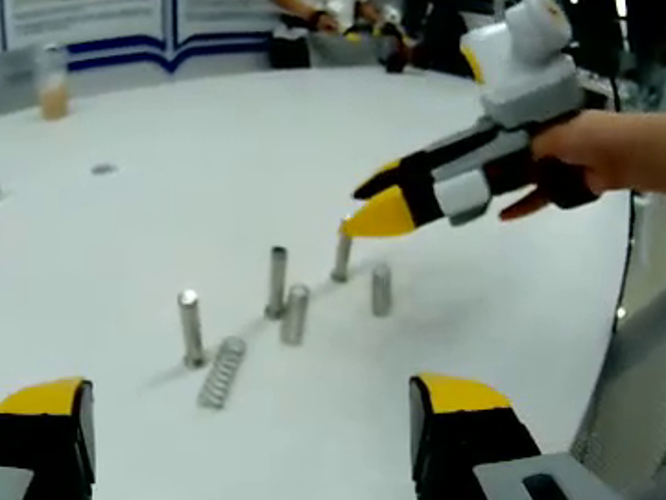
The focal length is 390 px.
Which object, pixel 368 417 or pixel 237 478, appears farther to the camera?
pixel 368 417

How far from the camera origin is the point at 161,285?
302 mm

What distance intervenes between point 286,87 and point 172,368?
0.947 metres

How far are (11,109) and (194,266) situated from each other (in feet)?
4.825

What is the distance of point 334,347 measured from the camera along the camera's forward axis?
27.6 centimetres

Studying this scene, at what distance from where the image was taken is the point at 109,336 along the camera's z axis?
0.805 ft

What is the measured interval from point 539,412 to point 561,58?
0.228 metres

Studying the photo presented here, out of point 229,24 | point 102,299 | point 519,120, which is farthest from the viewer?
point 229,24

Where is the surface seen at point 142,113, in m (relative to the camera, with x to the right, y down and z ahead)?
(-0.399, -0.289, 0.725)

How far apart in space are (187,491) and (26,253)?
0.286 m

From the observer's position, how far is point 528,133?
21.2cm

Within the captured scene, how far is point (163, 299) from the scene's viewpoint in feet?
0.948

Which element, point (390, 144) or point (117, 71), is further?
point (117, 71)

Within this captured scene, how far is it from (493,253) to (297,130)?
1.439 ft

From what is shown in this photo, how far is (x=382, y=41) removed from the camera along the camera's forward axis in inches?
60.45

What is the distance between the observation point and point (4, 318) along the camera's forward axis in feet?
0.748

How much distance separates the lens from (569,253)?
0.416 m

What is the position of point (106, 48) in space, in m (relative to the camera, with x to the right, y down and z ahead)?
(-1.224, -1.110, 1.687)

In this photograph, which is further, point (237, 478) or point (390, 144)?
point (390, 144)

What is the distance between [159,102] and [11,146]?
1.263ft

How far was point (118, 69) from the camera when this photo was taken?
5.939ft

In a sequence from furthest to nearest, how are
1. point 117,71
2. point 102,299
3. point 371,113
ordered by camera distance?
1. point 117,71
2. point 371,113
3. point 102,299

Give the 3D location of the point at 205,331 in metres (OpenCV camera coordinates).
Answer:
(-0.090, 0.061, 0.270)
